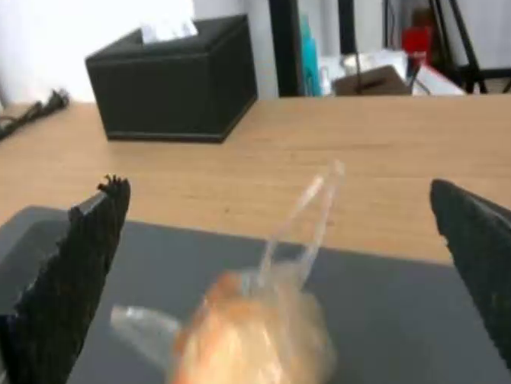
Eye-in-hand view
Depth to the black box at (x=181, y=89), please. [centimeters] Approximately 47.1 cm.
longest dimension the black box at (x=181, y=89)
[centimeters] 22.7 cm.
